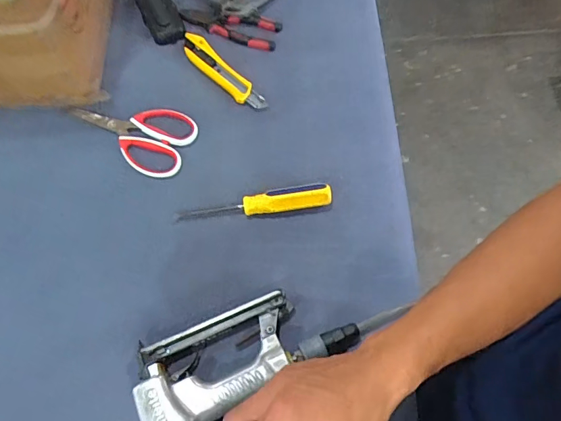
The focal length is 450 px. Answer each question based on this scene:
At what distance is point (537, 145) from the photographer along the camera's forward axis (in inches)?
57.40

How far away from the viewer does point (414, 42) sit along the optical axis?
157.1 cm

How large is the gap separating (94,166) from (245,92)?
230 mm

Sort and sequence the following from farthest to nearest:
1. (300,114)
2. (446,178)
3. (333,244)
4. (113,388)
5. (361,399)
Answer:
(446,178), (300,114), (333,244), (113,388), (361,399)

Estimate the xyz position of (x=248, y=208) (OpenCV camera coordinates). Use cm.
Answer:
(-4.1, -0.3, 57.4)

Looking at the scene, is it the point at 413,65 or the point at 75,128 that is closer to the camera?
the point at 75,128

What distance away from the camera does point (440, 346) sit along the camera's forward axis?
0.33m

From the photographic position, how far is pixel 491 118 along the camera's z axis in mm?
1486

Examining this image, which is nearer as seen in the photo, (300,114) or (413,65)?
(300,114)

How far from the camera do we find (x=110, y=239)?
0.57m

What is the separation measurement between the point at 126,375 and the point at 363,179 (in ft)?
1.27

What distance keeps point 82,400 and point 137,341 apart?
8.3 cm

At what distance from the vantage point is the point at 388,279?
1.881ft

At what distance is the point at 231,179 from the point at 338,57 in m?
0.27

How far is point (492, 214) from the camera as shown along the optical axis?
1379mm

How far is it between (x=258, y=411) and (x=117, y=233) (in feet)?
1.09

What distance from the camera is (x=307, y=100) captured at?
663 millimetres

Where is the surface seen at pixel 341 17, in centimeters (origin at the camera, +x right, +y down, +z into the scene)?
(9.4, -29.7, 69.2)

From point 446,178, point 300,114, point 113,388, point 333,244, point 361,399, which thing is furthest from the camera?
point 446,178

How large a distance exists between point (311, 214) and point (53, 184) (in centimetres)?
33.8

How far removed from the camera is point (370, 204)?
1.976 ft

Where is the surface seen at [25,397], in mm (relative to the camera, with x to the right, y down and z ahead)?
(-282, 206, 497)

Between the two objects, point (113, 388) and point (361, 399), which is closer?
point (361, 399)
